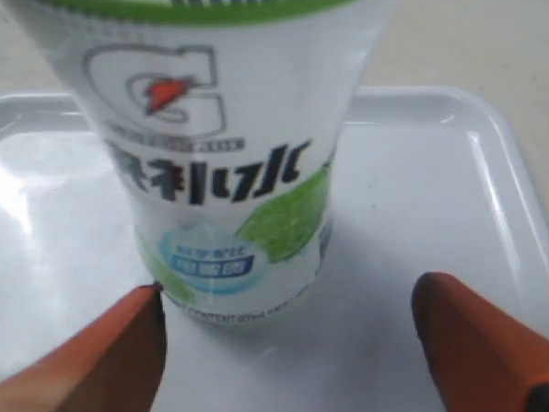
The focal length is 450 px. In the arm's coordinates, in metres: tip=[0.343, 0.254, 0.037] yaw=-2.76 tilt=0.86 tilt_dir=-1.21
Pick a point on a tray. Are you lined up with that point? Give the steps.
Tray: pixel (433, 194)
Going straight down, the gripper lands at: (282, 351)
Gap right in the image ~ 0.068 m
Gap up in the image ~ 0.072 m
Image right, in the arm's axes = (cos(yaw), sin(yaw)) = (cos(-2.76), sin(-2.76)) = (-0.928, -0.372)
Image up, in the arm's axes = (-sin(yaw), cos(yaw)) = (0.372, -0.928)
Move = gap right * image right + gap up * image up = 0.068 * (-0.928, -0.372) + 0.072 * (0.372, -0.928) = (-0.036, -0.092) m
Goal = tip + move = (0.343, 0.254) + (-0.036, -0.092) = (0.307, 0.162) m
Distance to move = sqrt((-0.036)**2 + (-0.092)**2) = 0.099 m
Lined up (within 0.02 m)? 0.099 >= 0.02, so no
